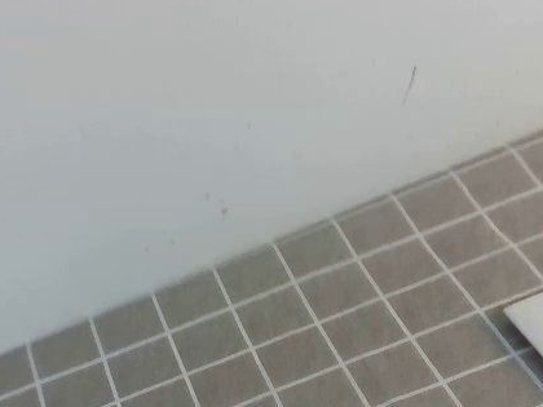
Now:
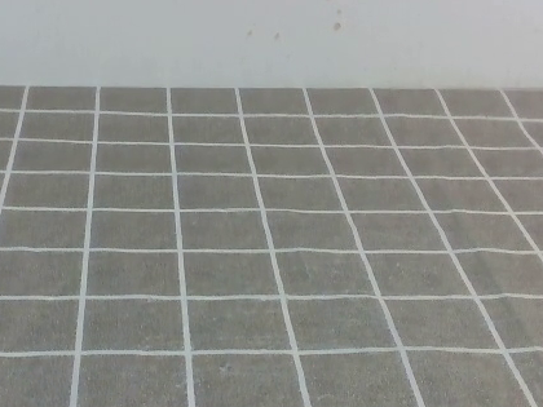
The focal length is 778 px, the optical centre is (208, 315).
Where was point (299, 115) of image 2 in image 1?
[220, 310]
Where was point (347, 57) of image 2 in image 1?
[243, 229]
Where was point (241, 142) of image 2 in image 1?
[178, 373]
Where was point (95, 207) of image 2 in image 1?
out of view
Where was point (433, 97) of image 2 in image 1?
[335, 232]
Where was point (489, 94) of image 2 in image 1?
[385, 206]
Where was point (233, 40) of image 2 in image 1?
[134, 261]
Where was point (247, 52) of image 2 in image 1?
[151, 263]
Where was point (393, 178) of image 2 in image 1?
[327, 372]
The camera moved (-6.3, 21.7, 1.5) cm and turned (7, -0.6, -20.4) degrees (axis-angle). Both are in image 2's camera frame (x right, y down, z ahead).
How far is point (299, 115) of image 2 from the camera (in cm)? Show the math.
In image 1: (220, 310)
Lens distortion: small
Corrected for the turn = (220, 310) rotated by (-7, 0.6, 20.4) degrees = (212, 409)
Shift in y = 409 - 115 = 294 px
Pixels from centre = 409 - 315 = 94 px
Depth = (focal length * move down - pixels from centre * move ahead) / shift = (778 * 21.7 - 94 * 1.5) / 294 = (16882.6 - 141) / 294 = 16741.6 / 294 = 56.9 cm
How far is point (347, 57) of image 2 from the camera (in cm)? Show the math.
In image 1: (243, 229)
Lens distortion: small
Corrected for the turn = (243, 229) rotated by (-7, 0.6, 20.4) degrees = (262, 341)
Shift in y = 341 - 57 = 284 px
Pixels from centre = 341 - 315 = 26 px
Depth = (focal length * move down - pixels from centre * move ahead) / shift = (778 * 21.7 - 26 * 1.5) / 284 = (16882.6 - 39) / 284 = 16843.6 / 284 = 59.3 cm
